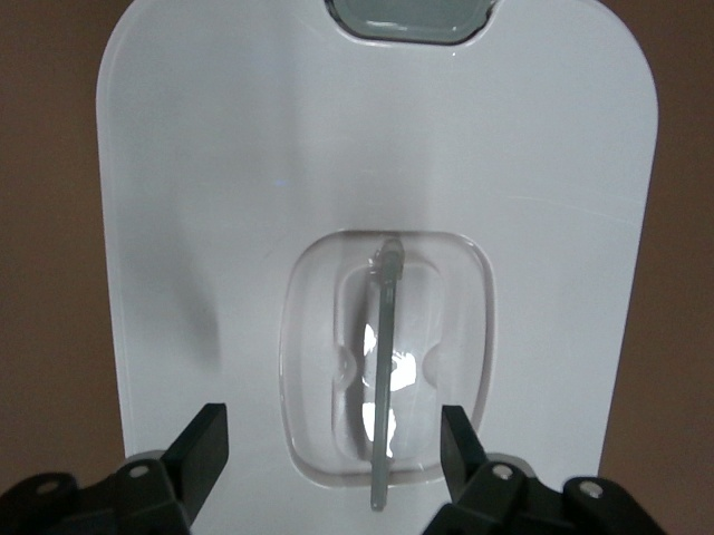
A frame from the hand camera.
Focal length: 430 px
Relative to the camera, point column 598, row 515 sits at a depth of 9.2 cm.
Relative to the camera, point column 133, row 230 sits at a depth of 17.1 cm.
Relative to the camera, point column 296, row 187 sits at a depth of 17.4 cm.
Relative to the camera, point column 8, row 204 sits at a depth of 17.2 cm.
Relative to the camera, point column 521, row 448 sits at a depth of 22.0 cm.
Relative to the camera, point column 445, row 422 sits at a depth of 14.4 cm.
